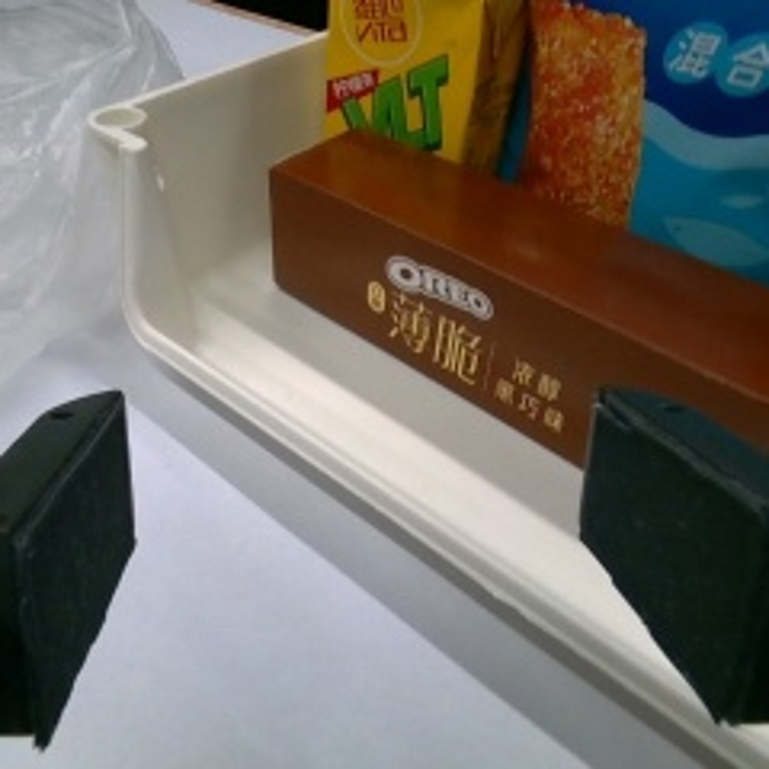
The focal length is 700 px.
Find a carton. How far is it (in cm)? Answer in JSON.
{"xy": [414, 62], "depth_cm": 25.2}
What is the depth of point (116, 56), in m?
0.27
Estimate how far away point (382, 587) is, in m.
0.19
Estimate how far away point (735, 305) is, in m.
0.19
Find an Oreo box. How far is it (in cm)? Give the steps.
Position in the image: (536, 322)
Edge pixels: (509, 424), (590, 218)
Size in the image = sqrt((590 - 509)^2 + (424 - 218)^2) = 221 px
True size: about 7.1 cm
Depth = focal length * true size / size in the image = 700 * 7.1 / 221 = 22.5 cm
